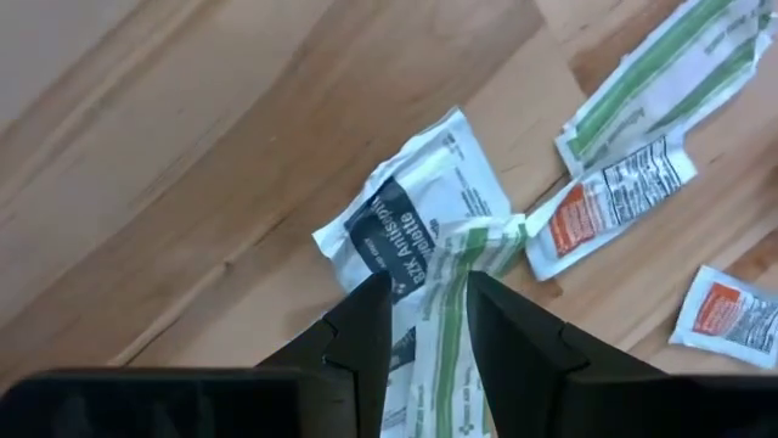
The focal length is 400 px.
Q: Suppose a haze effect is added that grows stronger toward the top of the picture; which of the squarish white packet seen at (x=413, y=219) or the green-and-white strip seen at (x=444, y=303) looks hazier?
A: the squarish white packet
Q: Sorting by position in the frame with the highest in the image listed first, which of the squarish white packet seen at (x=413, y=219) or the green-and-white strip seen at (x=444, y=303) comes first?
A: the squarish white packet
